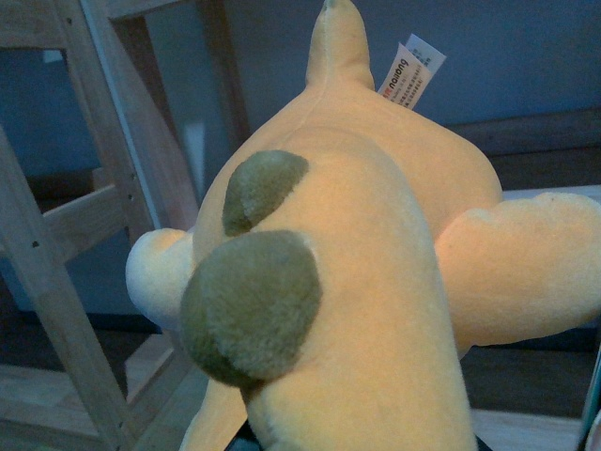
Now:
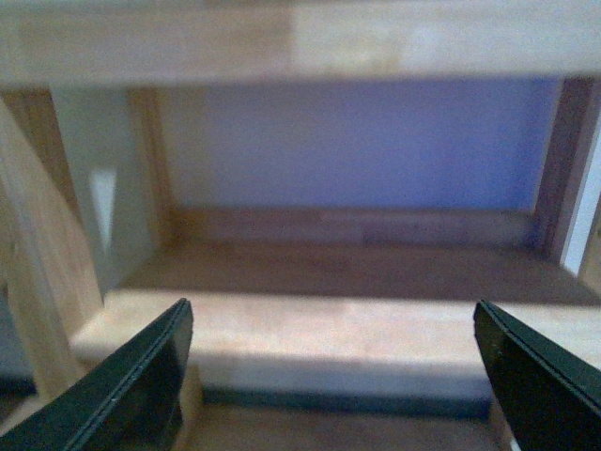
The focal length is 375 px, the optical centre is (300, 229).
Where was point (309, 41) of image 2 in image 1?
out of view
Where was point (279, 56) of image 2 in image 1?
out of view
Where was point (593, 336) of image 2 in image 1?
out of view
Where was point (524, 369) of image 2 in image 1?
on the gripper
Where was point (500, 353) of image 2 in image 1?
on the gripper
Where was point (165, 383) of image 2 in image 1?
on the gripper
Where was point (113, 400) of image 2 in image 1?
on the gripper
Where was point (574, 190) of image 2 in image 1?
out of view
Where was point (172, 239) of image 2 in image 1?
hidden
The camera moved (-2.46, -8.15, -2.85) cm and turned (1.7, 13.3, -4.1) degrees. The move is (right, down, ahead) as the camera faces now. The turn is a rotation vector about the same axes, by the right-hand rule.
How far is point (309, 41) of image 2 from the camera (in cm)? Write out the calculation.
In image 1: out of view, so can't triangulate
Estimated depth ≈ 22.8 cm
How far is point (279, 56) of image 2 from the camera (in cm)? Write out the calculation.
In image 1: out of view, so can't triangulate
Estimated depth ≈ 23.3 cm
